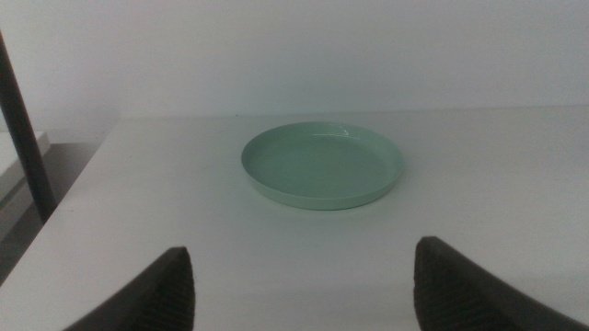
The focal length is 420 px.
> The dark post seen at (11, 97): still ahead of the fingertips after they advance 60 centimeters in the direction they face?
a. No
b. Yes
a. No
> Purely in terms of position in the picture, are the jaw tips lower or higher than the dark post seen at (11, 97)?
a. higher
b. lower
b. lower
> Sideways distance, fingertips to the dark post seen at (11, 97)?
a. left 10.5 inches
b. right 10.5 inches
a. left 10.5 inches
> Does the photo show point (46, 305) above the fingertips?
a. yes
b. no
b. no
